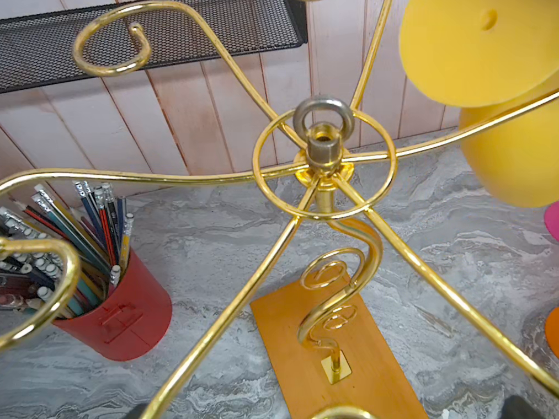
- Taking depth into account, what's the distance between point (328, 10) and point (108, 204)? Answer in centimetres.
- That's roughly 32.7 centimetres.
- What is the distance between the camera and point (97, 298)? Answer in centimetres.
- It's roughly 37.2 centimetres from the lens.
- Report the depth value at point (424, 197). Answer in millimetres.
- 517 millimetres or so.
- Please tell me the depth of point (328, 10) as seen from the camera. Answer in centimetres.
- About 45.8 centimetres.
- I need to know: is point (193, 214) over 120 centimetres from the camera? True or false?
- false
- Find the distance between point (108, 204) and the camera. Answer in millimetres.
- It's 372 millimetres away.
